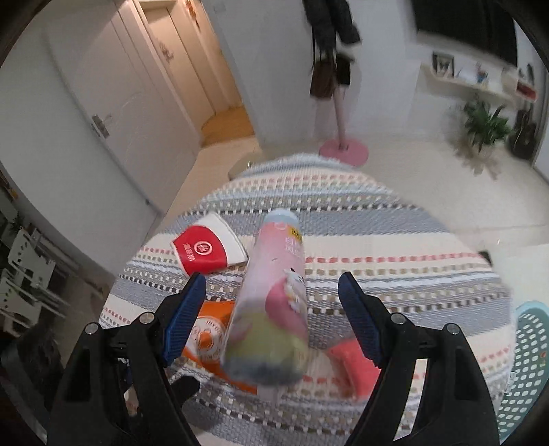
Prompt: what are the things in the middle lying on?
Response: a patterned, striped cloth

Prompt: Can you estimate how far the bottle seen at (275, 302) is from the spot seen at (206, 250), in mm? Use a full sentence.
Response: The vector from the spot seen at (206, 250) to the bottle seen at (275, 302) has a length of 130 mm.

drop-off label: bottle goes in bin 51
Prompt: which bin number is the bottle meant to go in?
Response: bin 51

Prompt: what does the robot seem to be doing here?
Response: it seems to be picking up a bottle with its gripper.

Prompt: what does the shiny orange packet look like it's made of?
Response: thin plastic or foil

